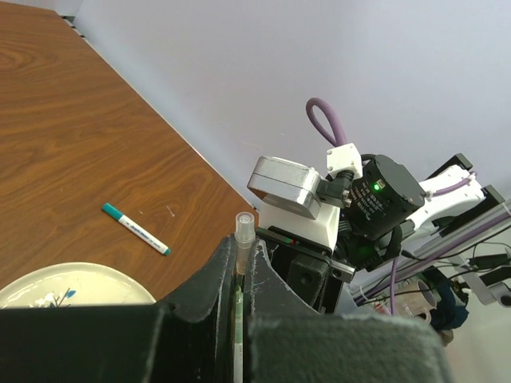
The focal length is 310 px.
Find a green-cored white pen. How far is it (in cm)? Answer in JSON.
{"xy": [108, 209], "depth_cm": 46.8}
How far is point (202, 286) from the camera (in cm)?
9.0
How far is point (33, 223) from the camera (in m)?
0.39
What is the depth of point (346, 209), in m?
0.27
